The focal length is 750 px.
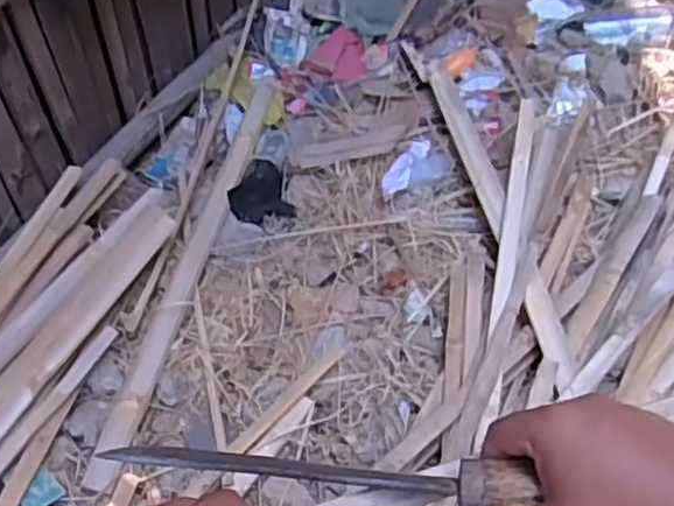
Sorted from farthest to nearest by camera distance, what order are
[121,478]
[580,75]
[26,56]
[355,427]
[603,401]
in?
[580,75] → [26,56] → [355,427] → [121,478] → [603,401]

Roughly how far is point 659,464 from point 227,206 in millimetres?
838

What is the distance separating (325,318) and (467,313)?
17.8 centimetres

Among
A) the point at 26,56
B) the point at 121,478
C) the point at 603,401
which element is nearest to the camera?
the point at 603,401

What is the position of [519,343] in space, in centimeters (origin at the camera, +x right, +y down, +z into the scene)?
(21.6, 11.2, 91.5)

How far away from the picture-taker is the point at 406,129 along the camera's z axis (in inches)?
48.08

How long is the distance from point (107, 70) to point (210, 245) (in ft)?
1.054

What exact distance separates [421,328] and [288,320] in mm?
172

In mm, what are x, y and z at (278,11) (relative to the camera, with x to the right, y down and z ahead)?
(-111, -423, 1416)

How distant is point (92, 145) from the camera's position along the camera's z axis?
3.740 ft

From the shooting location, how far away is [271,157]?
118.1cm

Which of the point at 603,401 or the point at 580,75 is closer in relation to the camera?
the point at 603,401

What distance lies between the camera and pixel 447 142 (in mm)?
1192

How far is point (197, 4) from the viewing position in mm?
1338

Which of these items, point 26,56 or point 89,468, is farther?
point 26,56

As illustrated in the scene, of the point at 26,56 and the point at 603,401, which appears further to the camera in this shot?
the point at 26,56

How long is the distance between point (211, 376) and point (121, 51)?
546 millimetres

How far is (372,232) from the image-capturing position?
1.094 m

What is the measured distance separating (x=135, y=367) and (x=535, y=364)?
484 millimetres

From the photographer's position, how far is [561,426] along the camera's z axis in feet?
1.240

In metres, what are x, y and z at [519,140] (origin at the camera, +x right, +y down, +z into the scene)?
(0.255, -0.152, 1.129)

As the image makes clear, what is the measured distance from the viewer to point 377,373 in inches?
36.38

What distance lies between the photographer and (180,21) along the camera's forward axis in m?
1.292
